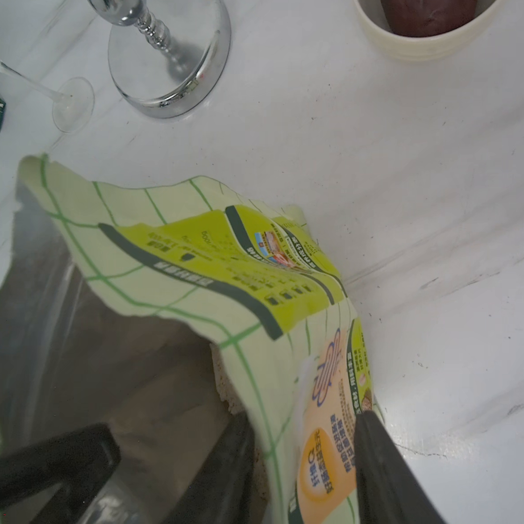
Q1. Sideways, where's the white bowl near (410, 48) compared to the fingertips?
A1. 0.074 m to the right

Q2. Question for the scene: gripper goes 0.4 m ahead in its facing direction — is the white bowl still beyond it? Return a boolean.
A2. false

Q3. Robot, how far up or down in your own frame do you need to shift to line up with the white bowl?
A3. 0.117 m up

